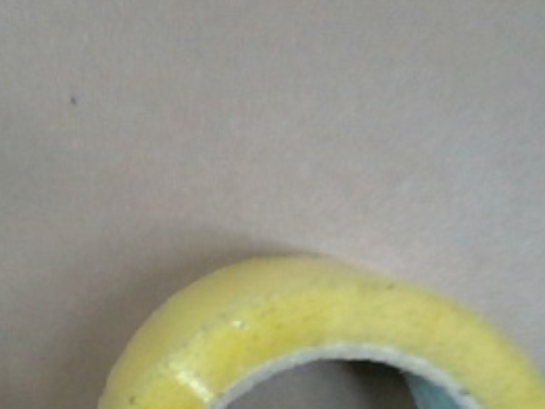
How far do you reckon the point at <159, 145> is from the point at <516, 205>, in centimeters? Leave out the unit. 9.9
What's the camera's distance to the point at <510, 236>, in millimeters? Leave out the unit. 226
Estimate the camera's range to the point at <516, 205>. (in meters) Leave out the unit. 0.226
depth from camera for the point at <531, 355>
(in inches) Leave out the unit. 9.0
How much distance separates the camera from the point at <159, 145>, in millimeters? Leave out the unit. 207
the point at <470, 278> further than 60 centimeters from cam No.
